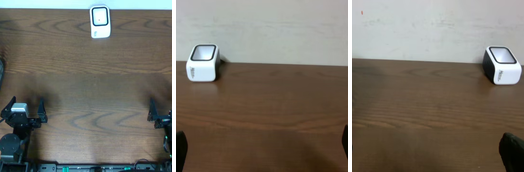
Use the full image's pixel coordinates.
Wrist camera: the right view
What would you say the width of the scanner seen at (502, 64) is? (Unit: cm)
Approximately 11.4 cm
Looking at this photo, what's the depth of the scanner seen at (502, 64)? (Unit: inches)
Approximately 17.8 in
